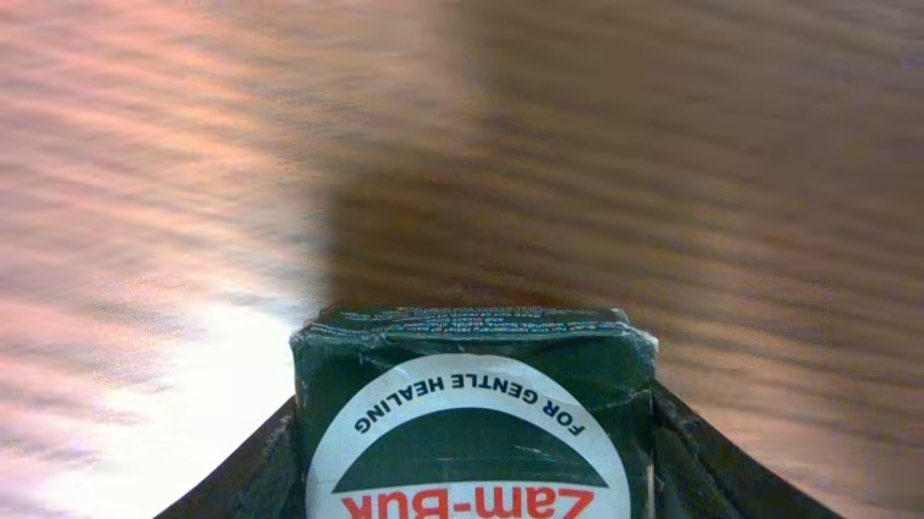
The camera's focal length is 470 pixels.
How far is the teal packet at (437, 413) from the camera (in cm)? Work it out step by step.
Physical span ≈ 5.6 cm
Edge pixels: (296, 413), (651, 413)
Apparent span = 651 − 296 = 355 px
Depth = focal length × physical span / apparent span = 470 × 5.6 / 355 = 7.4 cm
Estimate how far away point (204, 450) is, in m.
0.103
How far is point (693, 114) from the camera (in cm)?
10.6
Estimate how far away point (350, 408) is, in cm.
7.3
